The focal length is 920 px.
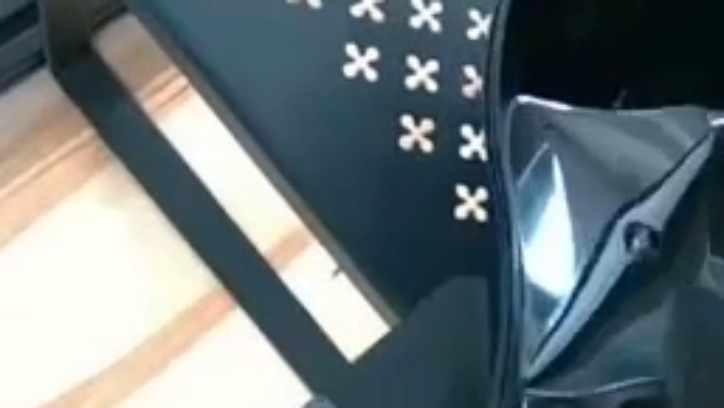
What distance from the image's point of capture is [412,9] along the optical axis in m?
0.165

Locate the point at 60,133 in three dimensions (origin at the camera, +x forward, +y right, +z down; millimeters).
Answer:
(293, -89, -22)

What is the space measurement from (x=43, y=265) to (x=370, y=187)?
0.161 metres

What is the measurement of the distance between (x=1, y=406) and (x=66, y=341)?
2.4 cm

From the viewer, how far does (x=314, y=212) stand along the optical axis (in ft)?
0.517

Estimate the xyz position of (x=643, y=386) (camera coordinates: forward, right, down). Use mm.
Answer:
(134, 43, 28)

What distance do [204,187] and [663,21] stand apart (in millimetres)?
183

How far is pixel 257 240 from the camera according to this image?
0.305 meters

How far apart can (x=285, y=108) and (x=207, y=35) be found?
1.7 centimetres

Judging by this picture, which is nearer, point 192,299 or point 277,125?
point 277,125

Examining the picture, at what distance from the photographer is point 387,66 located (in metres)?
0.162

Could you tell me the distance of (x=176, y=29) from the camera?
15.5 centimetres

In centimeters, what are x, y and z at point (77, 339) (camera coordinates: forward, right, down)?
(28.7, -8.2, 4.0)

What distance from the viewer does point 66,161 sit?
0.961 feet

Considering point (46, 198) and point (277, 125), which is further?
point (46, 198)

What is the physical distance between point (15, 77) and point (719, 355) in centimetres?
25.2

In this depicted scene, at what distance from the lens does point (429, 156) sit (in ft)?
0.532

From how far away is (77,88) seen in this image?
296mm

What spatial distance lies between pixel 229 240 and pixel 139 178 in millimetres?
33

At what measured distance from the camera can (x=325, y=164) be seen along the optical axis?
0.517ft
